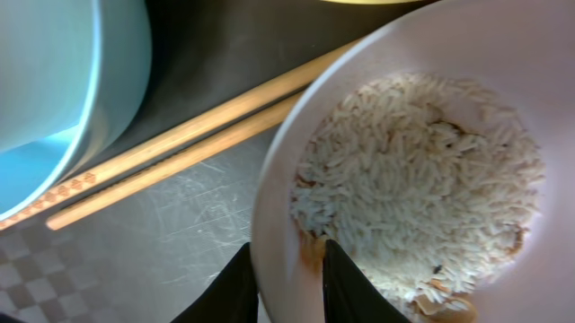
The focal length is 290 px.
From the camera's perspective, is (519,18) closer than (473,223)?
Yes

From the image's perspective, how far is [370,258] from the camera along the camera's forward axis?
0.343 feet

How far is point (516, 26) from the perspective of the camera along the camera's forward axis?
0.271 feet

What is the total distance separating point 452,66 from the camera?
0.312ft

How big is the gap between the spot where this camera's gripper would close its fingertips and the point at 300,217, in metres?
0.018

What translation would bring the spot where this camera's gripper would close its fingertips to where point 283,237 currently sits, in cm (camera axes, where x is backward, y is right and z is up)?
(0.0, 0.0, 1.0)

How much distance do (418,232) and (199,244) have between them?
0.303 ft

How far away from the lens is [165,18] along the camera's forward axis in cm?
11.1

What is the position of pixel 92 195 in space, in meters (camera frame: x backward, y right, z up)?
(-0.129, -0.086, -0.016)

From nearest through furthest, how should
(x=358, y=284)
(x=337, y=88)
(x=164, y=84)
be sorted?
(x=358, y=284) → (x=337, y=88) → (x=164, y=84)

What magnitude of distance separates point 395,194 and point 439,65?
45 mm

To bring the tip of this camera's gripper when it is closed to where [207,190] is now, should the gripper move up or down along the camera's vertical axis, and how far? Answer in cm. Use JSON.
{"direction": "up", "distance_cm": 2.2}

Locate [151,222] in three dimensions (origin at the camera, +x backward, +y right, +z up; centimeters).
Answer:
(-13.2, -6.1, -2.9)

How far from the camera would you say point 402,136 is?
101 mm

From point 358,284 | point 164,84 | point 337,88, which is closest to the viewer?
point 358,284

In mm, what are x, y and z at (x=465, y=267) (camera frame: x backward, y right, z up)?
(-106, 66, -40)

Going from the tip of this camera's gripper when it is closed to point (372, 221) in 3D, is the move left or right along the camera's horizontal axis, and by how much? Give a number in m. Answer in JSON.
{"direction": "right", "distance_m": 0.031}

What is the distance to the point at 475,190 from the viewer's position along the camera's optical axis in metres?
0.103

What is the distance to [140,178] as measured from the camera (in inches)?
4.92

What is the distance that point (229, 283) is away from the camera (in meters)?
0.069

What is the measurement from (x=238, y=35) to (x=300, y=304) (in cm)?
9.8

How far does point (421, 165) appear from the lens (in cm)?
10.1

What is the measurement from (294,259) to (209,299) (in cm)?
4.0

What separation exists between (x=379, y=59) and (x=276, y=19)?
0.144 feet

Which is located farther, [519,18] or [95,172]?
[95,172]

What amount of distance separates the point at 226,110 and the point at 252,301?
0.232 ft
